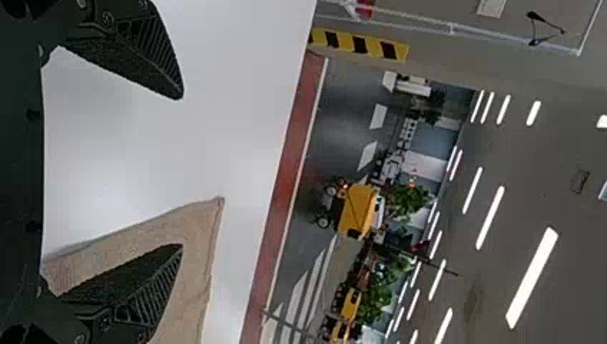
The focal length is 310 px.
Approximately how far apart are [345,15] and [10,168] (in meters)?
2.113

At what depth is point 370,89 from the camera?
541.2cm

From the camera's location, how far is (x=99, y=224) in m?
0.268

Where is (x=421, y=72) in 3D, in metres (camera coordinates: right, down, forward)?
(0.862, -0.718, 2.256)

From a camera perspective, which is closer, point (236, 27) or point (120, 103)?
point (120, 103)

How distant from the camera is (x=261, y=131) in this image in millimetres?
471

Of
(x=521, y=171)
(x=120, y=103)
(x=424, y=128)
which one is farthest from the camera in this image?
(x=424, y=128)

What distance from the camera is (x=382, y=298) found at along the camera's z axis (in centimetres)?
1059.1

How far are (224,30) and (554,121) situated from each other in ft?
18.304

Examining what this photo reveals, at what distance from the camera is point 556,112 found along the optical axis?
14.793ft

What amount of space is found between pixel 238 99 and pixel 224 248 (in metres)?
0.233

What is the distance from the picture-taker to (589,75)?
5.176 ft

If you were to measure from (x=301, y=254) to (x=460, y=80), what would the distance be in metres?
3.127

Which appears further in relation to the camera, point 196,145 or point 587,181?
point 587,181

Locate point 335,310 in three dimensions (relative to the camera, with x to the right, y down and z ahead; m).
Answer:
(0.941, 4.091, 9.061)

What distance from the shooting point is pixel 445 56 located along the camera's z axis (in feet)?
5.938

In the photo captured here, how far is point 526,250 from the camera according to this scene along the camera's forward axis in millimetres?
4005

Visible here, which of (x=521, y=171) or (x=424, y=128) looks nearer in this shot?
(x=521, y=171)

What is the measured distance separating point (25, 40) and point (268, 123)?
38.7 cm

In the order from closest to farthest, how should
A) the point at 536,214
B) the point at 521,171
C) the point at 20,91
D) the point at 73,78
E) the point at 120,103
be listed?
1. the point at 20,91
2. the point at 73,78
3. the point at 120,103
4. the point at 536,214
5. the point at 521,171

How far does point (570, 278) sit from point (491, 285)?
2.042 meters

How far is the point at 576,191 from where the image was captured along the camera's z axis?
3235 mm

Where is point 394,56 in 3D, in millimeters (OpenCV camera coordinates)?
(569, -715, 1938)
